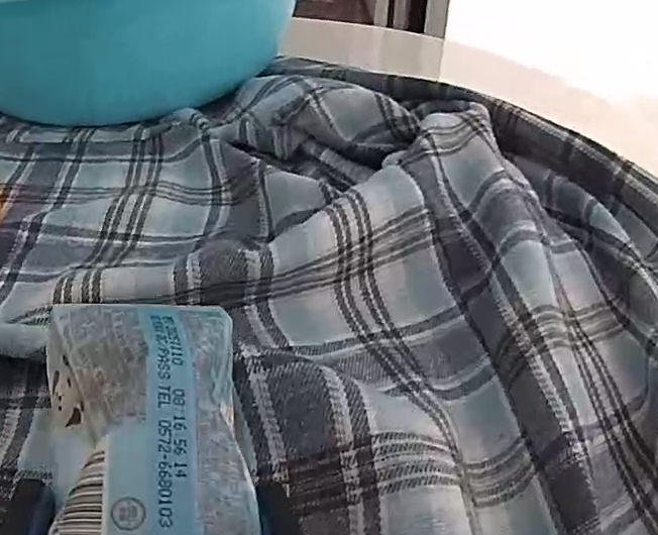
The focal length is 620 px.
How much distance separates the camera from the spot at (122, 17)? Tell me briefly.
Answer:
I'd say 26.4cm.
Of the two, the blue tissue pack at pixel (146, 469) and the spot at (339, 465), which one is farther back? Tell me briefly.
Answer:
The spot at (339, 465) lies farther out.
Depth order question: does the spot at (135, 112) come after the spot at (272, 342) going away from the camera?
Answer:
yes
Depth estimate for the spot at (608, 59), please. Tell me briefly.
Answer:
That's 161.4cm.
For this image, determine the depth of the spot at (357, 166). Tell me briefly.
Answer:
Estimated at 29.7cm.
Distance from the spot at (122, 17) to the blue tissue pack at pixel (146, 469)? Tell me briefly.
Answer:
My estimate is 23.3cm.
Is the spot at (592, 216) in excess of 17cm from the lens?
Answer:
yes
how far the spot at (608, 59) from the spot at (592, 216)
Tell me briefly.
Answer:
I get 162.4cm.
